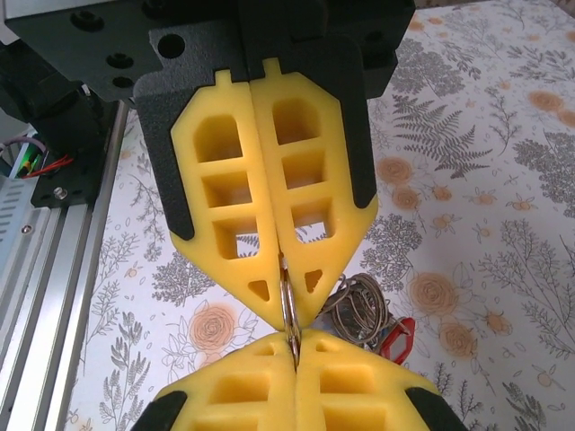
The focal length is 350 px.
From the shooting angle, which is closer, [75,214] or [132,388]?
[132,388]

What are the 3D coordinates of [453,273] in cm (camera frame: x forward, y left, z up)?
(31.8, -14.9, -5.3)

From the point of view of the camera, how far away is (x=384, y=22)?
0.103 meters

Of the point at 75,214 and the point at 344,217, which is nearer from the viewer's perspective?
the point at 344,217

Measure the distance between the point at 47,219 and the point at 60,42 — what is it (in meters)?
0.369

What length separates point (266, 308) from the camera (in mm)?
88

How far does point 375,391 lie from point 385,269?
267 mm

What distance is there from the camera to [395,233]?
13.66 inches

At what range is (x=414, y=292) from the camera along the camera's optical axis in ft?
1.018

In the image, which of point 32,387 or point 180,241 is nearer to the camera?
point 180,241

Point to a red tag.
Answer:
(398,339)

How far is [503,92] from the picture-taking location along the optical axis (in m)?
0.463

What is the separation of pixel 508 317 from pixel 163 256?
31.7 centimetres

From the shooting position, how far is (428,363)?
0.903 ft

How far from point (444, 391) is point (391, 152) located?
25.5cm

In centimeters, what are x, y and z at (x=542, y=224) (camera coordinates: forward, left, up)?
(34.2, -24.8, -1.0)

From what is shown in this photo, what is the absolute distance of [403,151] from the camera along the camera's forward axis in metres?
0.411

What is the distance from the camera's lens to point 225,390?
7.1cm
